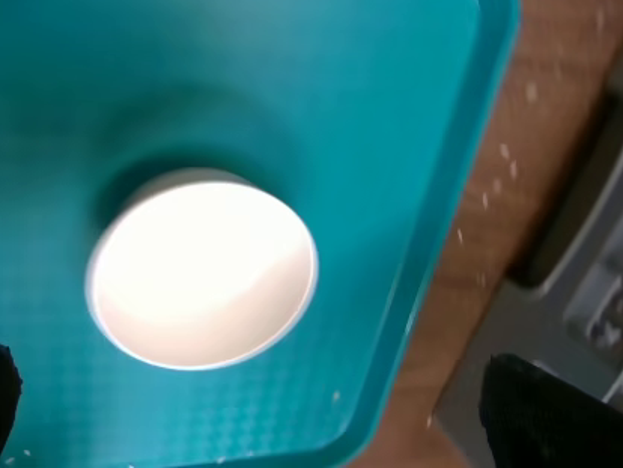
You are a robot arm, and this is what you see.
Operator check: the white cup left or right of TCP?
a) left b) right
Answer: a
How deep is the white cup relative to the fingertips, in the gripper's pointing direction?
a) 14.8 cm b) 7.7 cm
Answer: a
